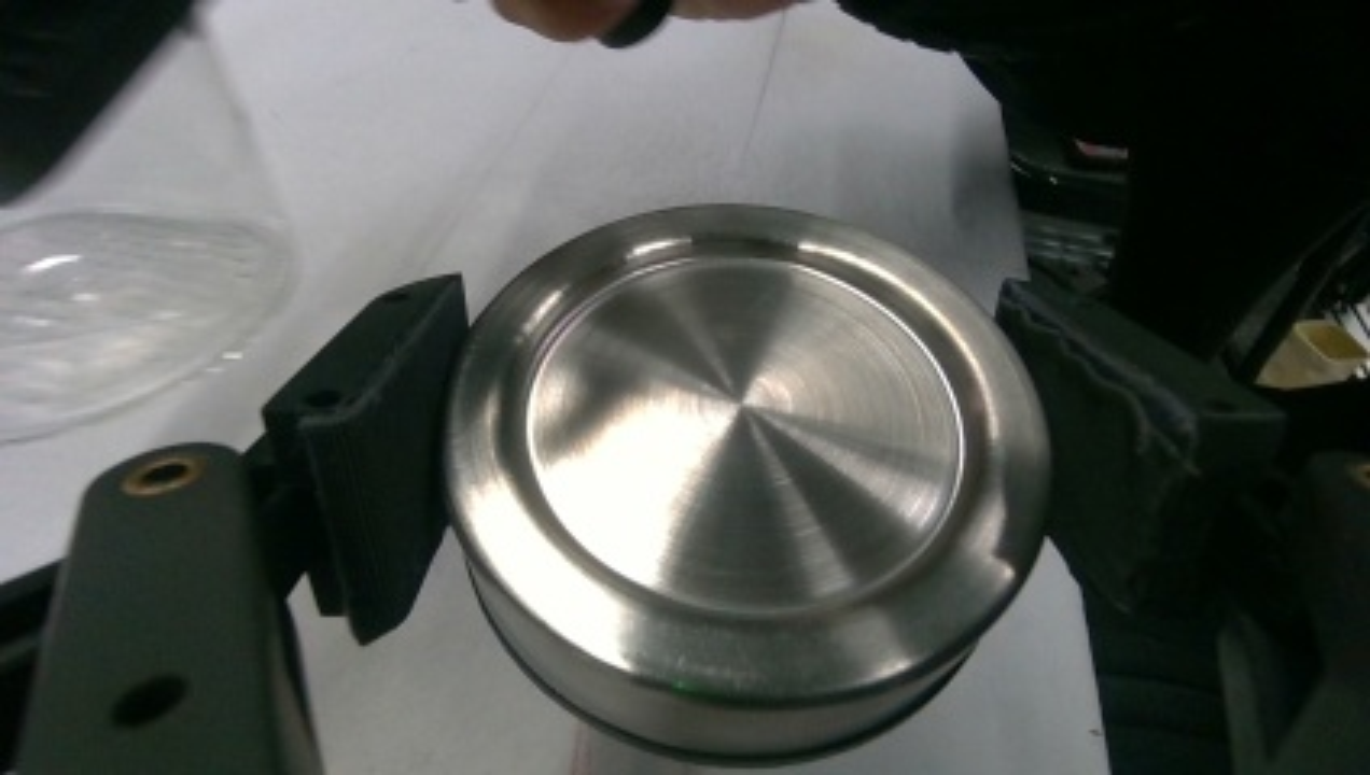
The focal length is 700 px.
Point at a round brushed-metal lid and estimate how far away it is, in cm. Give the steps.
Location: (735, 469)
Opposite edges: (447, 482), (1045, 482)
Apparent size = 1045 − 447 = 598 px
True size ≈ 6.9 cm
Distance from the camera = focal length × true size ÷ apparent size = 700 × 6.9 ÷ 598 = 8.1 cm
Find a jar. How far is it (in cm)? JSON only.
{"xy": [130, 318], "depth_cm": 21.0}
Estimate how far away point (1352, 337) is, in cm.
105.5
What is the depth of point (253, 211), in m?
0.24
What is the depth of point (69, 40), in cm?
7.8
